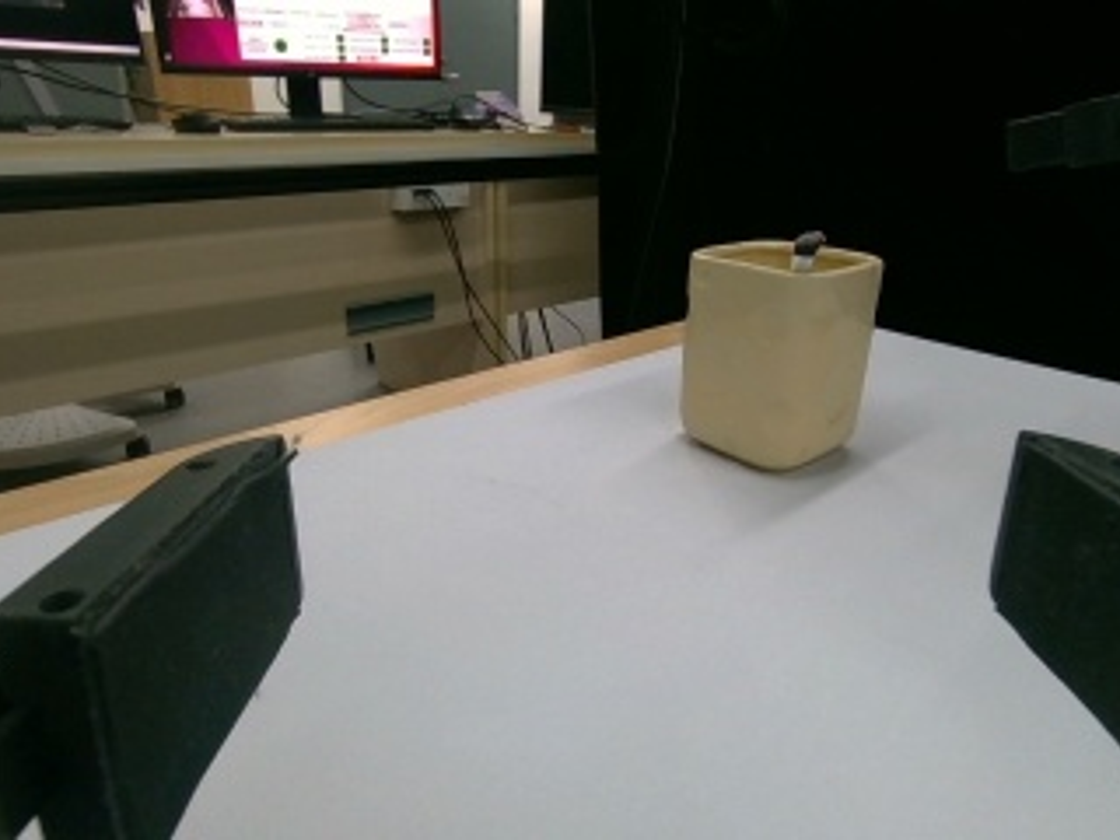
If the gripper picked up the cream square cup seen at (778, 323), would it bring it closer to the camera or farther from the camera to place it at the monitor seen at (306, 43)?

farther

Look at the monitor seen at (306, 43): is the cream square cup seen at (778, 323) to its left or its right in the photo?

right

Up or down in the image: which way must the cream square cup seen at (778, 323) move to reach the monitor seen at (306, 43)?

up

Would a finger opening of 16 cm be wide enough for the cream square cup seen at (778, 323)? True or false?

true

